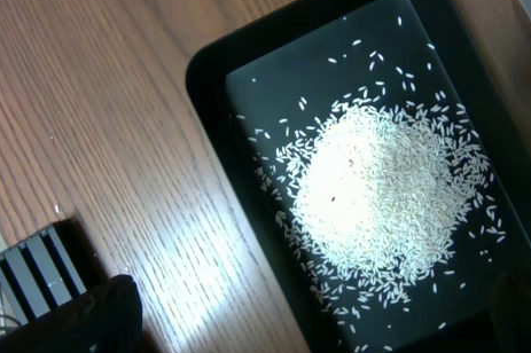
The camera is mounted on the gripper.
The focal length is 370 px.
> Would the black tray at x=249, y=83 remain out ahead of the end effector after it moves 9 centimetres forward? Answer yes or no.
Yes.
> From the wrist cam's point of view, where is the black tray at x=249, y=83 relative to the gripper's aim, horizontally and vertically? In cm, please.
left by 4.9, then up by 0.1
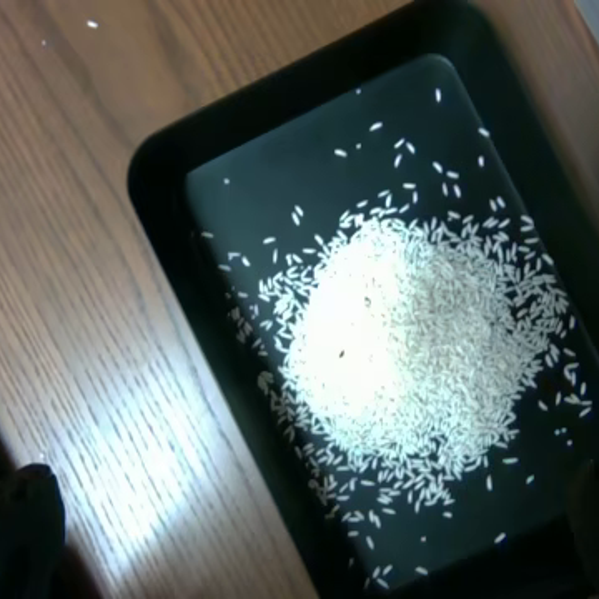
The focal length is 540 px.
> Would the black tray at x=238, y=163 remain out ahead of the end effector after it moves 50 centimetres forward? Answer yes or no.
No.
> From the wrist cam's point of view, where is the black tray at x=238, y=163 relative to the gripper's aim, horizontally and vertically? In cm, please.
left by 3.9, then up by 1.1
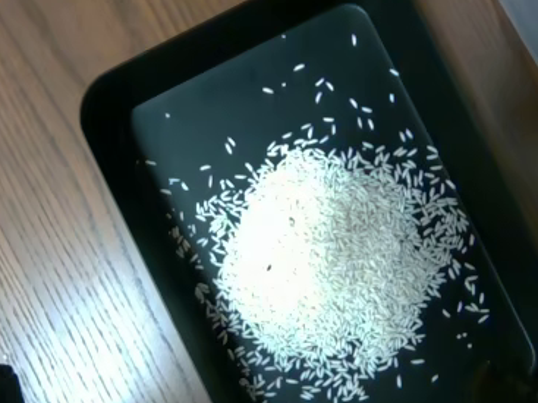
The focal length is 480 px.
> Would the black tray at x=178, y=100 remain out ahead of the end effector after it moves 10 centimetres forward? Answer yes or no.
Yes.
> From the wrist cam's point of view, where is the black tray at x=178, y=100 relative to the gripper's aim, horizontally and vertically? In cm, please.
left by 3.9, then up by 1.1
